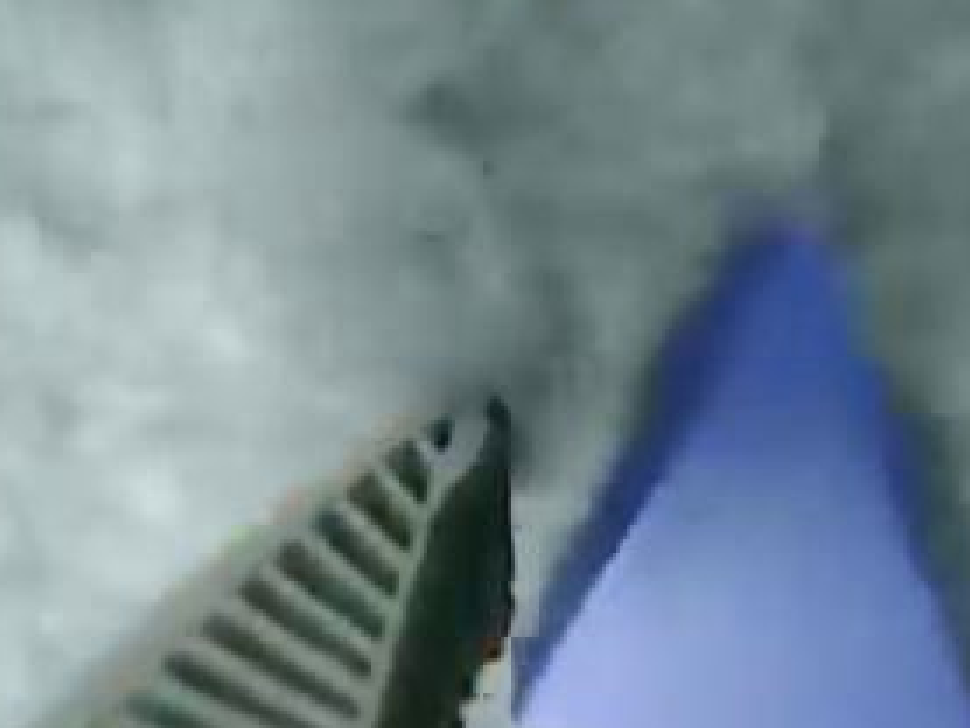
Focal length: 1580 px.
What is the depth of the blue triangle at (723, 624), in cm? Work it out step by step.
Real size: about 3.0 cm
Edges: (518, 691), (921, 560)
Size in pixels = sqrt((921 - 518)^2 + (691 - 560)^2) = 424 px
Distance = focal length * real size / size in pixels = 1580 * 3.0 / 424 = 11.2 cm
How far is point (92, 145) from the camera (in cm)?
10.0
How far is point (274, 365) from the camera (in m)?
0.107
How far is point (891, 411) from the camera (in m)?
0.108
